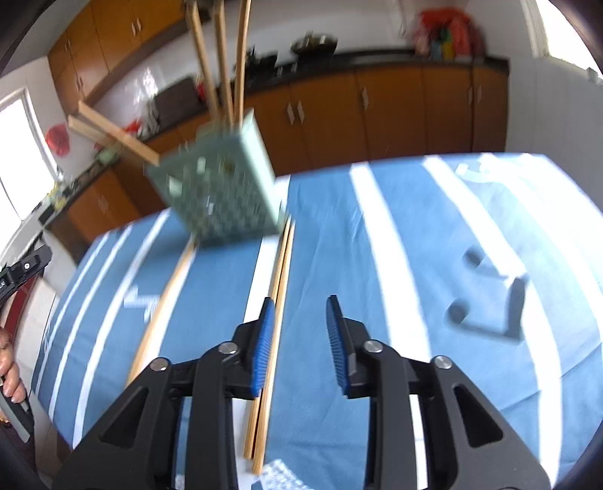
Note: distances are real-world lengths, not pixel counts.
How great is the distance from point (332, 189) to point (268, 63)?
1359 mm

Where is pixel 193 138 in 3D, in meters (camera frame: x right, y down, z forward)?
(-0.690, -0.687, 1.272)

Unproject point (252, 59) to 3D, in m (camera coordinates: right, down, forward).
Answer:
(-0.289, -1.096, 1.033)

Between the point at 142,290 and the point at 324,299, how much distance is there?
0.885 feet

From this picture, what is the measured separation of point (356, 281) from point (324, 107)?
49.40 inches

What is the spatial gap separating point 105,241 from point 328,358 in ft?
2.068

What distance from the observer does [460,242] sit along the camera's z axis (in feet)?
0.700

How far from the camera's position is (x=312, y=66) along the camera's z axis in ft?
3.622

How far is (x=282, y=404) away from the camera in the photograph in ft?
0.491

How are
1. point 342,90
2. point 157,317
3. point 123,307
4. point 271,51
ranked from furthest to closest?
point 271,51 > point 342,90 > point 123,307 > point 157,317

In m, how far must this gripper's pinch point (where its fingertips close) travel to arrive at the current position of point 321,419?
0.092

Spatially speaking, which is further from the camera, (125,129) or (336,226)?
(125,129)

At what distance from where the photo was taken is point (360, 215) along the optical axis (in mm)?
283

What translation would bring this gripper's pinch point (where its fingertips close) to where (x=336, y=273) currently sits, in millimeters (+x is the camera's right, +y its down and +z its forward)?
(34, -8, 101)

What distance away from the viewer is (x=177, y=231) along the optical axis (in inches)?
14.70

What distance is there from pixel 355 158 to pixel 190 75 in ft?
4.965

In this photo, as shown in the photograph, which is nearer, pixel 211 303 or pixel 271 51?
pixel 211 303

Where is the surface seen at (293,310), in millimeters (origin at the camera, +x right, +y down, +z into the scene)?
(-7, 61, 212)

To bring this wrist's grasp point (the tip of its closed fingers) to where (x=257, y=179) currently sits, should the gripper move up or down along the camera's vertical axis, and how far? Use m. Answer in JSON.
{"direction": "up", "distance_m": 0.104}

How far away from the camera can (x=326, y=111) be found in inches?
46.30

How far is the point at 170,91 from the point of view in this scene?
1421 mm

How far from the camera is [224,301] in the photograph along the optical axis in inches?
9.37

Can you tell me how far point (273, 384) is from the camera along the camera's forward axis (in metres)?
0.164

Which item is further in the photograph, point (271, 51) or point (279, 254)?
point (271, 51)

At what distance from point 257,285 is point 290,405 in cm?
13.1

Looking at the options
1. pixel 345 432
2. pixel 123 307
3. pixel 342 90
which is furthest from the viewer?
pixel 342 90

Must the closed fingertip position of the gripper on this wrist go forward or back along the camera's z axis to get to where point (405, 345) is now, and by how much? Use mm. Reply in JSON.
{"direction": "forward", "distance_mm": 30}
